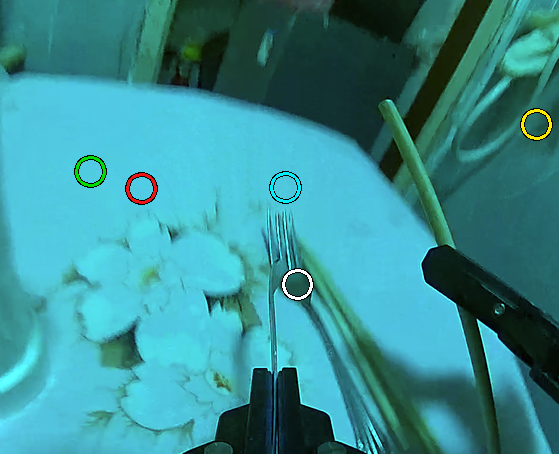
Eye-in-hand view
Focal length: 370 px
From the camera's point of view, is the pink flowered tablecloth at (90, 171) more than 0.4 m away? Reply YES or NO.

NO.

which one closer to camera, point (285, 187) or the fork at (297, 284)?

The fork at (297, 284).

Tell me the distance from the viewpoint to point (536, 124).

0.706 m.

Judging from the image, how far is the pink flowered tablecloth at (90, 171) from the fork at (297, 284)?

0.174 m.

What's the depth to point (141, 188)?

0.250 m.

